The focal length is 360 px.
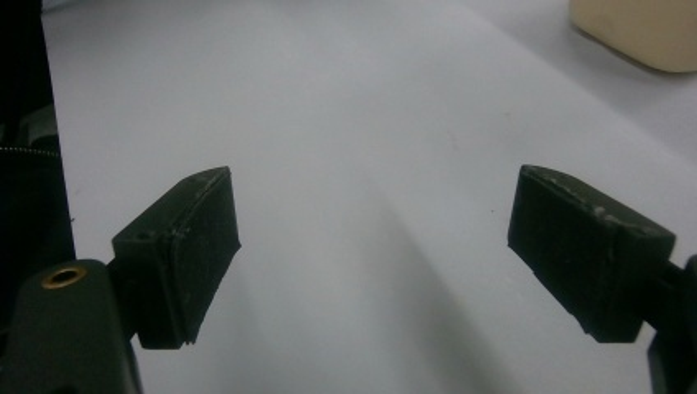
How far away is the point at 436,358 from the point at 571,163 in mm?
113

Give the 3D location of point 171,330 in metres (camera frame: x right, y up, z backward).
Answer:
(-0.035, -0.027, -0.071)

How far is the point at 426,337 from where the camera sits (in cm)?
14.0

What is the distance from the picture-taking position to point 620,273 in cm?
7.0

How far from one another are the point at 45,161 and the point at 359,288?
0.230 meters

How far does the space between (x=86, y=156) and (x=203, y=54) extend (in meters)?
0.107

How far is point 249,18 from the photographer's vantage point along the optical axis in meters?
0.279

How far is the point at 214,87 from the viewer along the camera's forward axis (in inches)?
9.53

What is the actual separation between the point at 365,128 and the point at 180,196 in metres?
0.135

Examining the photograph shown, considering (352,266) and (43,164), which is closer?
(352,266)

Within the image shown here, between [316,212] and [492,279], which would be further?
[316,212]

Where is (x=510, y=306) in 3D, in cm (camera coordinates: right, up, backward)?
(6.5, -4.4, -14.1)

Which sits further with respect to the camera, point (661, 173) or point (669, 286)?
point (661, 173)

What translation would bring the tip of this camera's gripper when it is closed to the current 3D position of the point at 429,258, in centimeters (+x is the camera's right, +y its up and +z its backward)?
(2.7, -2.1, -4.5)

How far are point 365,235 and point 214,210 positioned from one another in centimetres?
9.1

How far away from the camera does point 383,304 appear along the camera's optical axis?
15.0 centimetres

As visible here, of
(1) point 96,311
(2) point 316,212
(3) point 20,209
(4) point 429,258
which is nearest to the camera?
(1) point 96,311

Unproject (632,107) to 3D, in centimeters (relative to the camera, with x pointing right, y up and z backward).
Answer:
(14.6, 4.6, -18.2)

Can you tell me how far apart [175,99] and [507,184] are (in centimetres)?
21.6

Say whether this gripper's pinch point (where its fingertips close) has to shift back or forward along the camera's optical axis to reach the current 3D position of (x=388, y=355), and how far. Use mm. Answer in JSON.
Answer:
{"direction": "forward", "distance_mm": 26}

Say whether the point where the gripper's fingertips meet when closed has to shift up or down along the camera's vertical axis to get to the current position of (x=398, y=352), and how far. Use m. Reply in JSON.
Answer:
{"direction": "down", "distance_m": 0.054}

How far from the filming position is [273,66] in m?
0.244

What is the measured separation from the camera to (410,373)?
0.440 feet

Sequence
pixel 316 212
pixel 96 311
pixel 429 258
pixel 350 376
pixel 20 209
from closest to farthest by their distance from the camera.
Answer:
pixel 96 311
pixel 350 376
pixel 429 258
pixel 316 212
pixel 20 209

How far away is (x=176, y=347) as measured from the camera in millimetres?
73

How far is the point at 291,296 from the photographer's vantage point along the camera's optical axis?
15.8 centimetres

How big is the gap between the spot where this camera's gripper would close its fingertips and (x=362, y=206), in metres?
0.064
